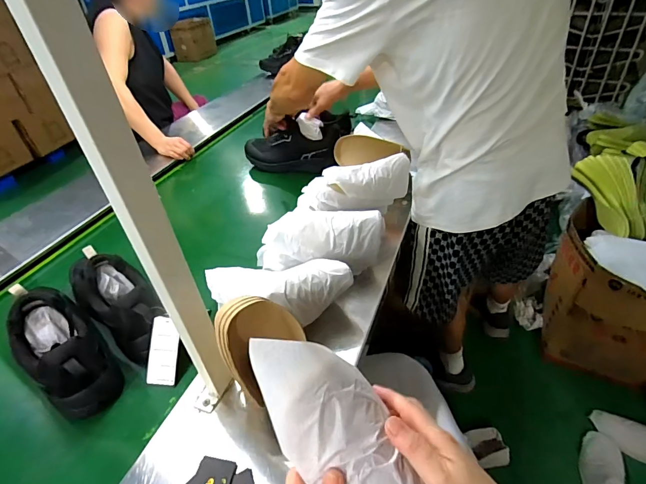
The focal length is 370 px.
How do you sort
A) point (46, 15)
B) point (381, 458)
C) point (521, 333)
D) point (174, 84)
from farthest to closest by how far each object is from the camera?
point (174, 84) → point (521, 333) → point (381, 458) → point (46, 15)

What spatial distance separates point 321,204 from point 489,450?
3.025ft

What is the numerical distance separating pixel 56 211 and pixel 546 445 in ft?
5.077

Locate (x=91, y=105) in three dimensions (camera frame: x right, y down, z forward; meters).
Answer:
(-0.190, -0.112, 0.303)

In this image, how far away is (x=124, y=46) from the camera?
117.8 centimetres

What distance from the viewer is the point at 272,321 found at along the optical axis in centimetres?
51.1

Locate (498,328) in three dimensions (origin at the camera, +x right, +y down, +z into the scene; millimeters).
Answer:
(651, 321, 1367)

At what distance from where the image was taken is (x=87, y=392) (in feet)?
1.843

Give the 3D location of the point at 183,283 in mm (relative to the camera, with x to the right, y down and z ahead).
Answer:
(-165, 49, 436)

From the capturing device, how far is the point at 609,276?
1.043 metres

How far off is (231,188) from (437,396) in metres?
0.923

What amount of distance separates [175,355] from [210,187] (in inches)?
30.31

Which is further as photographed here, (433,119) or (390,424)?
(433,119)

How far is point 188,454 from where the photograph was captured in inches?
19.30

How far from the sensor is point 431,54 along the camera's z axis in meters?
0.601

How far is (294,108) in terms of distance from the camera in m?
0.788

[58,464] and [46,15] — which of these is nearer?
[46,15]

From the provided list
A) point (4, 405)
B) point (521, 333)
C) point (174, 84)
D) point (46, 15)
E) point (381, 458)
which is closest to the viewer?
point (46, 15)

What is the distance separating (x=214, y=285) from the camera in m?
0.688

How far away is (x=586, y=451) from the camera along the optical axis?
1072 millimetres

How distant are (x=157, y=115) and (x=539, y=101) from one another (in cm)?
129.2

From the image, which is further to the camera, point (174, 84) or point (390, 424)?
point (174, 84)

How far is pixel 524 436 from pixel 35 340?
4.309 ft
